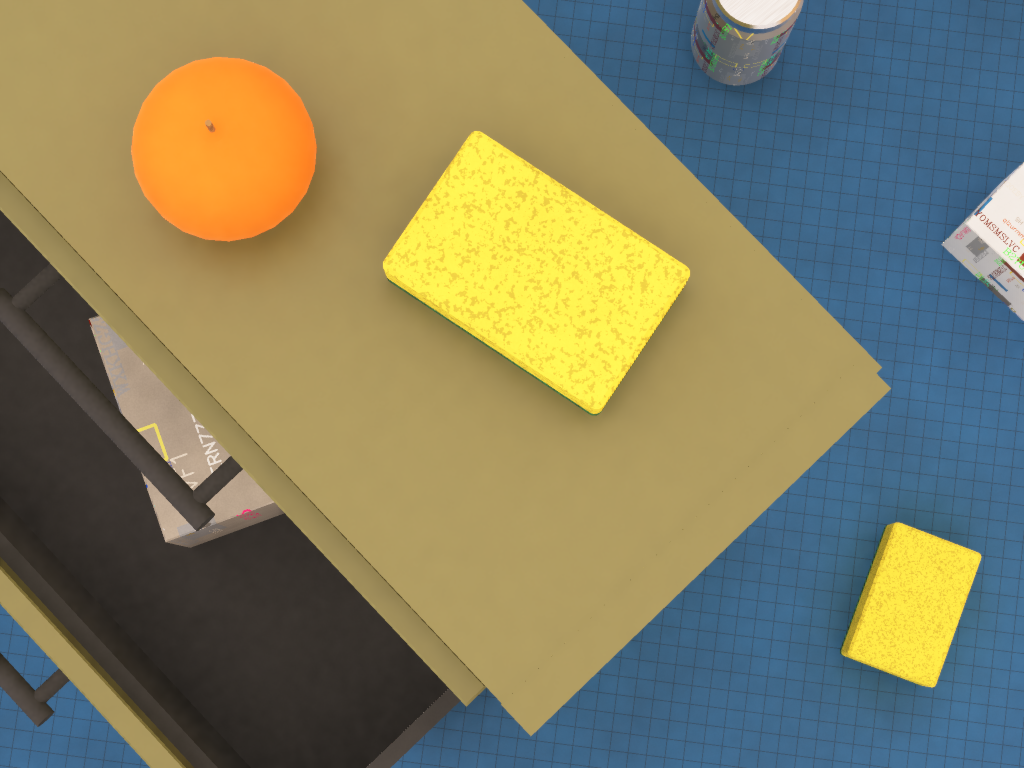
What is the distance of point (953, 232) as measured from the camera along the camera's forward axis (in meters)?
1.463

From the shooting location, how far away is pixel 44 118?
0.845 metres

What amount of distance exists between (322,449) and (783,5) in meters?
0.643

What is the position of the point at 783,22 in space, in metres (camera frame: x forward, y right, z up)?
(1.354, 0.179, 0.239)

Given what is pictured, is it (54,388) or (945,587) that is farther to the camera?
(945,587)

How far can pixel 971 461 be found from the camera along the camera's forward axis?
1458 millimetres

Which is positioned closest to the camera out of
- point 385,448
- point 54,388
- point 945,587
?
point 385,448

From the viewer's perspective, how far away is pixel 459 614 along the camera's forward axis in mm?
822

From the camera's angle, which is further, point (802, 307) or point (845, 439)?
point (845, 439)

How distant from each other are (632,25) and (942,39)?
0.741 ft

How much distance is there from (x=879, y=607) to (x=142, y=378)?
0.615 meters

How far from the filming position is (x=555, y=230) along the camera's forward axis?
0.810 m

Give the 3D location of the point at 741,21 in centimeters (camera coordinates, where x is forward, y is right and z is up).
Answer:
(135.0, 15.1, 23.9)

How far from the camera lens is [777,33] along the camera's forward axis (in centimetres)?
136.9

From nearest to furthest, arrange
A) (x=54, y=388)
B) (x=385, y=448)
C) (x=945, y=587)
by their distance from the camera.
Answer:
1. (x=385, y=448)
2. (x=54, y=388)
3. (x=945, y=587)

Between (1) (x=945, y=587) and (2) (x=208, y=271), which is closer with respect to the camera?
(2) (x=208, y=271)

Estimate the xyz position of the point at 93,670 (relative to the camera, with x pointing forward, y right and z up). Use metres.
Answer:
(0.960, -0.196, -0.134)

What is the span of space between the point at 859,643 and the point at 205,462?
0.581 meters

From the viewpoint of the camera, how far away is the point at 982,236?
1.395 m

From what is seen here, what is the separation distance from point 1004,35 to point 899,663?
1.521ft

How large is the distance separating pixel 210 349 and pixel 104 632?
23.3cm

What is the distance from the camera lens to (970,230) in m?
1.401

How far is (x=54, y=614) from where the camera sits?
981mm
